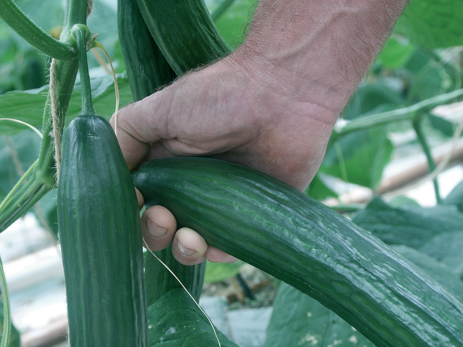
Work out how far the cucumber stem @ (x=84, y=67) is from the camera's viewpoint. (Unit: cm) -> about 37.3 cm
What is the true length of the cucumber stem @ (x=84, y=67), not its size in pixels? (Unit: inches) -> about 2.0 in
